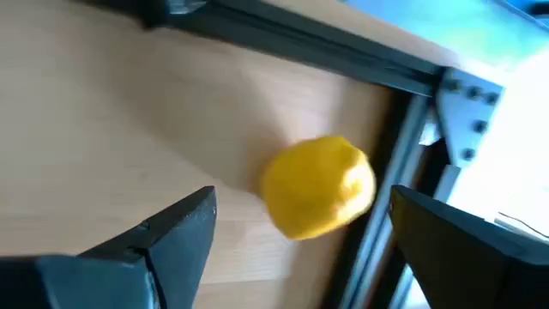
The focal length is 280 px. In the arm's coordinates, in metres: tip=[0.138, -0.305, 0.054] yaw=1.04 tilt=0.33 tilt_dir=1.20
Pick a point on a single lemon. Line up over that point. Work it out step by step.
Single lemon: pixel (319, 186)
Going straight down, the gripper lands at: (273, 171)
Gap right in the picture ~ 0.016 m
Gap up in the picture ~ -0.002 m
Picture right, in the arm's axes = (cos(yaw), sin(yaw)) = (cos(1.04), sin(1.04)) = (0.506, 0.862)
Picture up, in the arm's axes = (-sin(yaw), cos(yaw)) = (-0.862, 0.506)
Move = gap right * picture right + gap up * picture up = 0.016 * (0.506, 0.862) + (-0.002) * (-0.862, 0.506) = (0.010, 0.013) m
Goal = tip + move = (0.138, -0.305) + (0.010, 0.013) = (0.148, -0.292) m
Distance to move = sqrt(0.010**2 + 0.013**2) = 0.016 m
Lined up already (within 0.02 m)? 0.016 < 0.02, so yes
